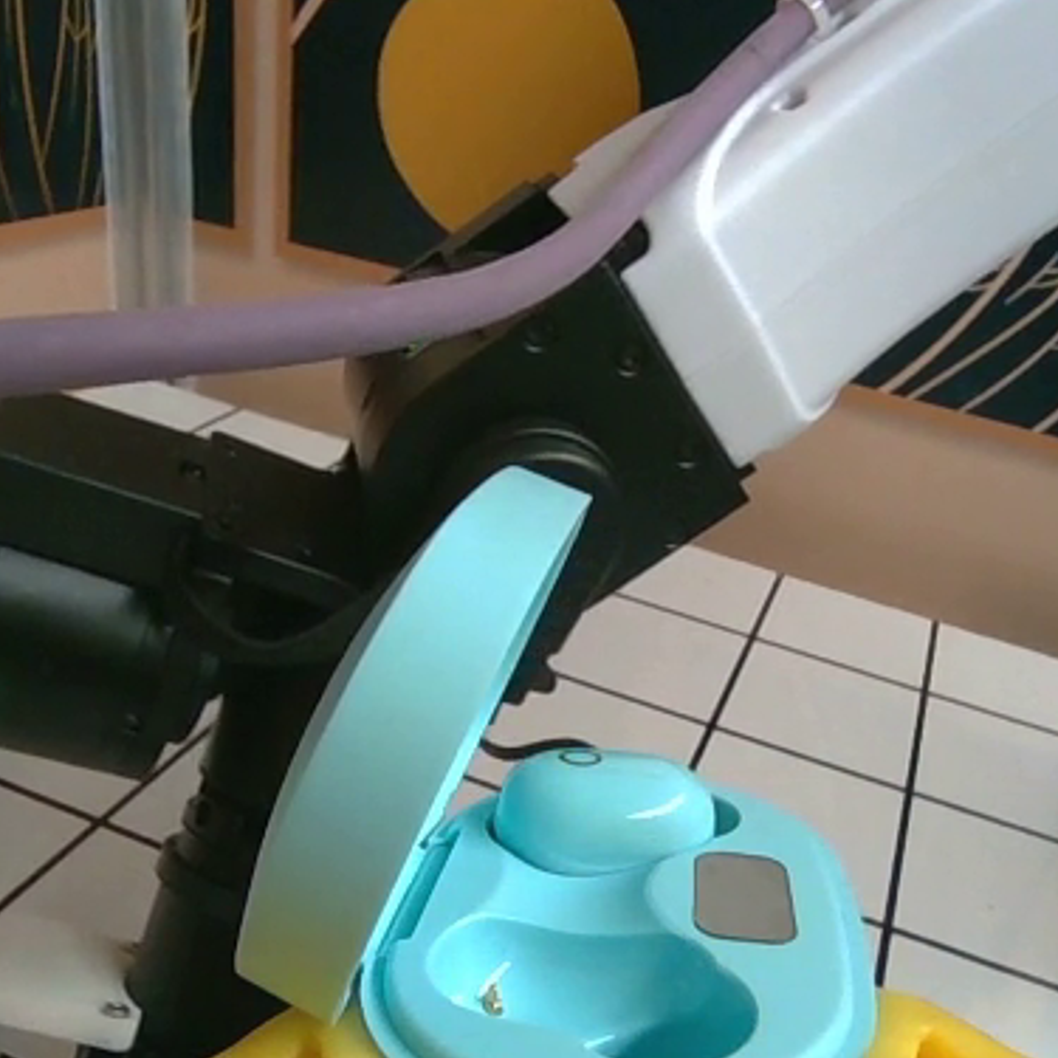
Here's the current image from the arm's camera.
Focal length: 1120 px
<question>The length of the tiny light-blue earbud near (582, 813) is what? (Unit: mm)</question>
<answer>21 mm</answer>
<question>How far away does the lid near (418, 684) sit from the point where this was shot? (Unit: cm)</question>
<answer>8.6 cm</answer>
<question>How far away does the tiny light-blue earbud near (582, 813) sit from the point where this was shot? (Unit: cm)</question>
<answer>10.3 cm</answer>
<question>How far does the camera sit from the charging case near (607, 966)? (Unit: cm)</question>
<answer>9.2 cm</answer>
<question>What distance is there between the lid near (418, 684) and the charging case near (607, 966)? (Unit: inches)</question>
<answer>1.1 in</answer>
